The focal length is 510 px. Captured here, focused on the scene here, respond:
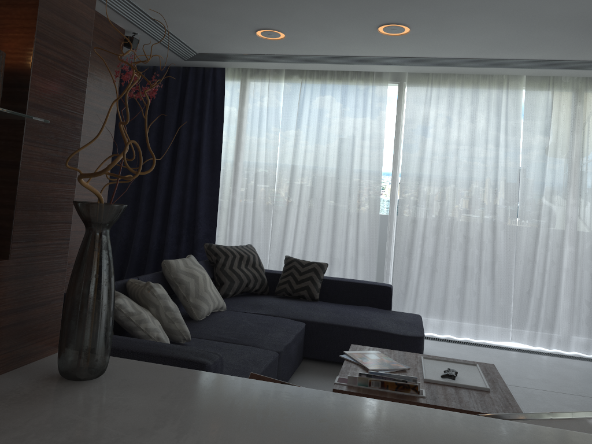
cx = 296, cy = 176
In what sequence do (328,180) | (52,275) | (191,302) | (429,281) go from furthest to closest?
(328,180), (429,281), (191,302), (52,275)

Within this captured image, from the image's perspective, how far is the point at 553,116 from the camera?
487cm

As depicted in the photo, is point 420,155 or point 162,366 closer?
point 162,366

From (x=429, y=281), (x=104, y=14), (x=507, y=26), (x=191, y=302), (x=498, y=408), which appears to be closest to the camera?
(x=498, y=408)

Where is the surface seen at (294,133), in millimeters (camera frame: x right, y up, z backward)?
(-15, 455, -5450)

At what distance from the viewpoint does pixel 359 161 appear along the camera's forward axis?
17.1ft

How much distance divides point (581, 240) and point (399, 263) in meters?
1.68

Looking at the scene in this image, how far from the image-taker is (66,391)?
0.92m

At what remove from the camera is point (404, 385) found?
2266 mm

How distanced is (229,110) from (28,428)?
494cm

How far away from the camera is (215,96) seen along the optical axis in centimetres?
555

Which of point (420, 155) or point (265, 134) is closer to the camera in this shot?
point (420, 155)

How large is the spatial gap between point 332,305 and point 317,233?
1.15m

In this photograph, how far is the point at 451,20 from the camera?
3677 mm

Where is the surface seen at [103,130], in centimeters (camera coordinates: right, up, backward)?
(-162, 39, -431)

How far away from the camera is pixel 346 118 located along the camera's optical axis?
5.30 metres

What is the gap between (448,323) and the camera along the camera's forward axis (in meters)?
4.92

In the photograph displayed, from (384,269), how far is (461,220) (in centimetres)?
91

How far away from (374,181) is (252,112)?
1.50 metres

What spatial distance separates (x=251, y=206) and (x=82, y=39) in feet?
14.4

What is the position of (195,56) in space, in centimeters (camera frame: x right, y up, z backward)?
(-102, 121, -518)

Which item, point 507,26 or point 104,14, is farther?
point 104,14

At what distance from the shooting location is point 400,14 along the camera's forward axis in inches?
144
